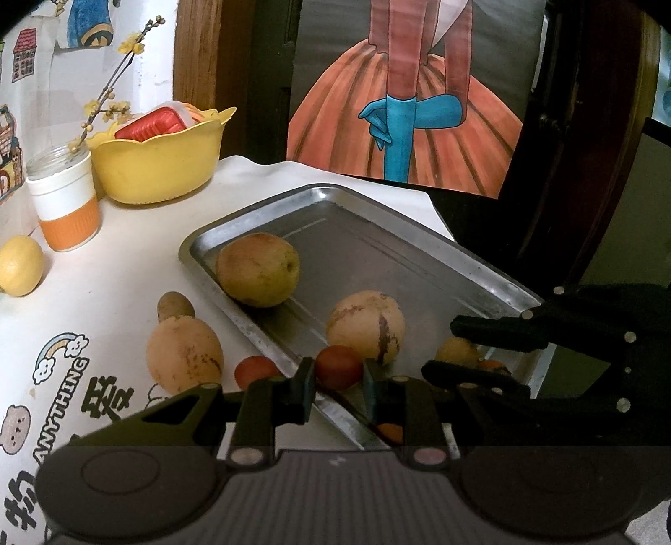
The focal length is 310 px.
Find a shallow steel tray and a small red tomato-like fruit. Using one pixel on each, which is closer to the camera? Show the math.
Shallow steel tray: pixel (474, 264), depth: about 26.3 cm
Small red tomato-like fruit: pixel (339, 367), depth: about 15.0 cm
Compare the depths: 15.0 < 26.3
Closer to the camera: small red tomato-like fruit
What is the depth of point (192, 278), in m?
0.24
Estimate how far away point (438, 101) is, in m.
0.60
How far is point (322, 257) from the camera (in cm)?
27.4
